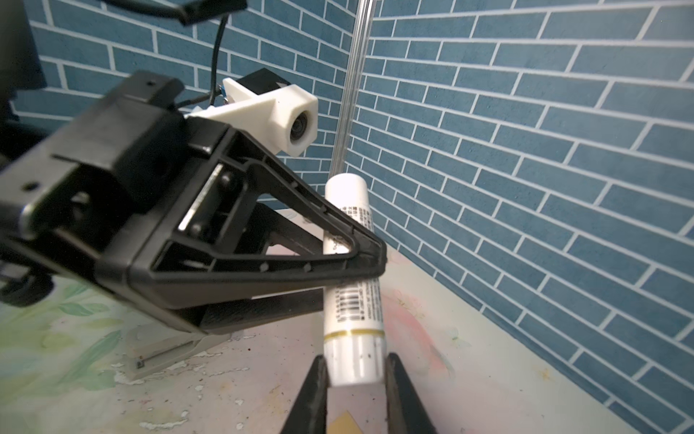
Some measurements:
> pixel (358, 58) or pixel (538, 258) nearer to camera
pixel (538, 258)
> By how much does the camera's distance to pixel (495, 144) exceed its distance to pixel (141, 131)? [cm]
41.0
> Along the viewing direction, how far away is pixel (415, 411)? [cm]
6.7
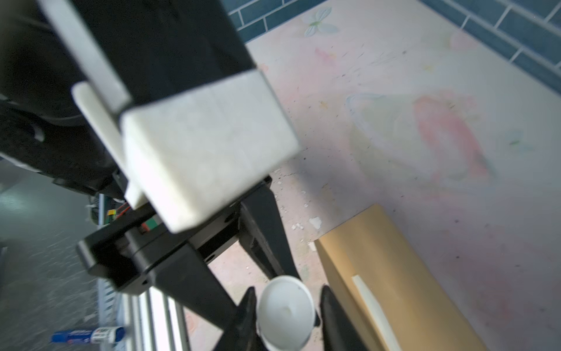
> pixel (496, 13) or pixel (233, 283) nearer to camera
pixel (233, 283)
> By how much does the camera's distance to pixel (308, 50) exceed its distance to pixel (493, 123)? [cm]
14.4
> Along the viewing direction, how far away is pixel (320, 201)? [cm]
34.0
